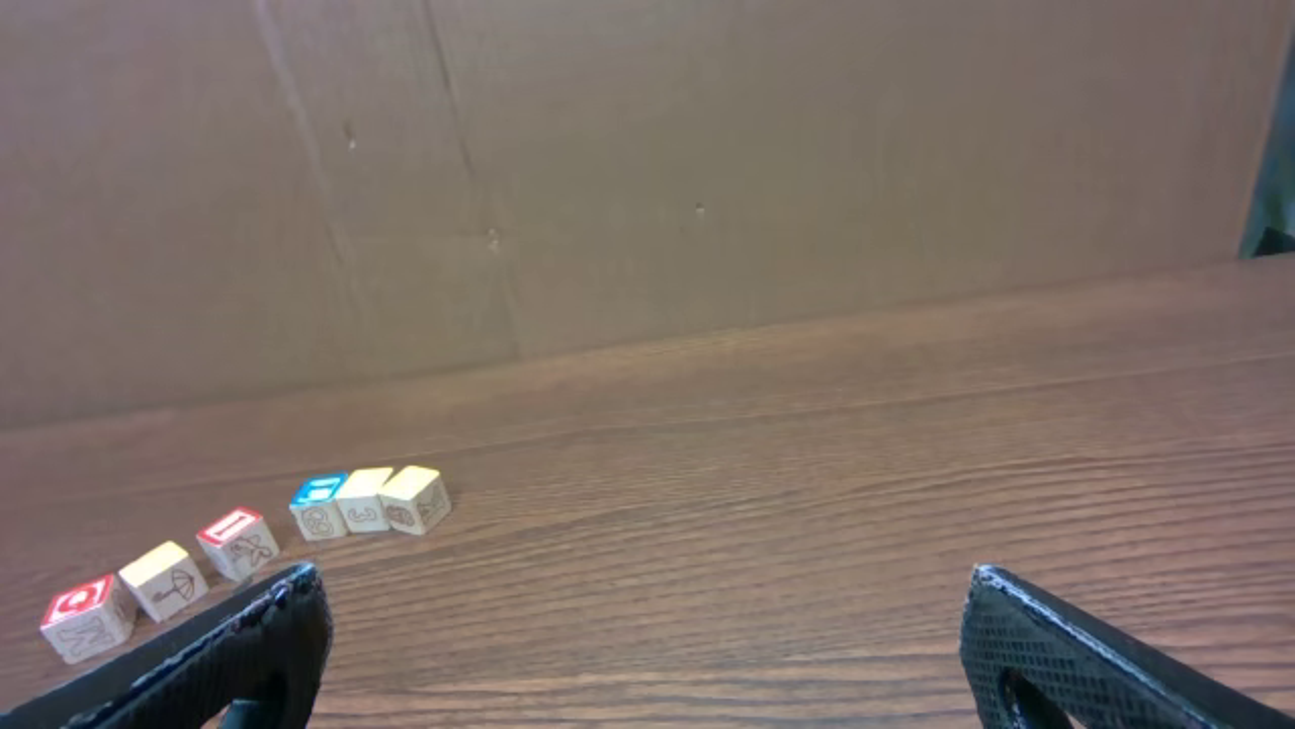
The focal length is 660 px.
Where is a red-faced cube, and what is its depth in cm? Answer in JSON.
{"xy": [88, 624], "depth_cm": 36.7}
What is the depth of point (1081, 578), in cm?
30.3
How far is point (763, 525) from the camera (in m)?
0.376
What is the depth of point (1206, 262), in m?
0.568
